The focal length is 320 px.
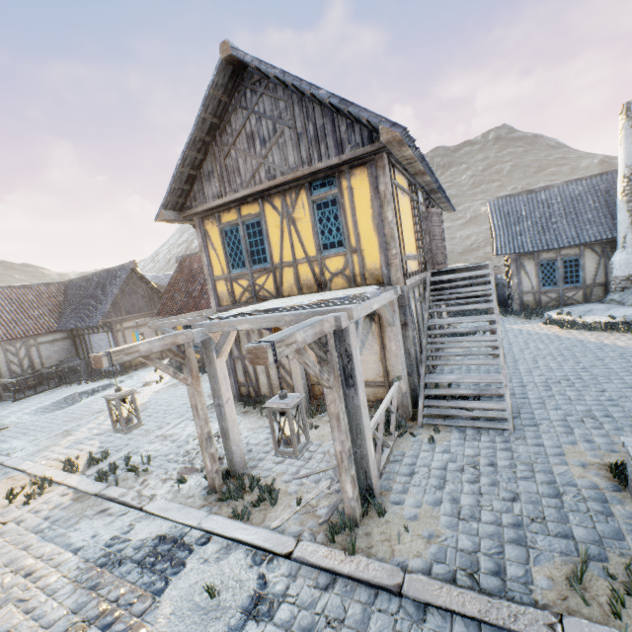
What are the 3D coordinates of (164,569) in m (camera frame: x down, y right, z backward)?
(3.42, -2.05, -4.27)

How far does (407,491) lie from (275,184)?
707 cm

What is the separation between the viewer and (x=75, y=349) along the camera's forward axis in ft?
63.4

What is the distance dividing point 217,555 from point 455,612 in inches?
119

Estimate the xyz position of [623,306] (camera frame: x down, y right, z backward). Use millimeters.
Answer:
(-358, 11734, -12055)

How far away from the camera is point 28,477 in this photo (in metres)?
7.50

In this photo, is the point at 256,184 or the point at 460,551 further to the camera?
the point at 256,184

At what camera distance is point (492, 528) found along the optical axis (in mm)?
4043

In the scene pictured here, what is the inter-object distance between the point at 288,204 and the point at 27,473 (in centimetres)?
919

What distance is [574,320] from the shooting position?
488 inches

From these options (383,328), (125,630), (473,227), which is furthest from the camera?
(473,227)

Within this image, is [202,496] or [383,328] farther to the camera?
[383,328]

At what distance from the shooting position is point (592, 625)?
2.83m

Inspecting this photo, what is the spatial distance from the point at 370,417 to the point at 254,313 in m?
3.66

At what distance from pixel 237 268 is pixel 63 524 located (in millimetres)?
6592

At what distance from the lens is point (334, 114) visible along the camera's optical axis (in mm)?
6879

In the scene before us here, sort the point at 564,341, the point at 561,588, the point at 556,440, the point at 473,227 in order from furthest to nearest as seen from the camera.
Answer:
the point at 473,227
the point at 564,341
the point at 556,440
the point at 561,588

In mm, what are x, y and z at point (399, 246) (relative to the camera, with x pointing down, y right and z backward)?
(-1612, 1932, -7316)

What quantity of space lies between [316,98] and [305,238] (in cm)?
297

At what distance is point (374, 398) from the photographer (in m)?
8.01

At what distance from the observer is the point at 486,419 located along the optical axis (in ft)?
21.8

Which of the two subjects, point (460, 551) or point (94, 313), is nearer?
point (460, 551)

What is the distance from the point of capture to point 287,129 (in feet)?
24.4
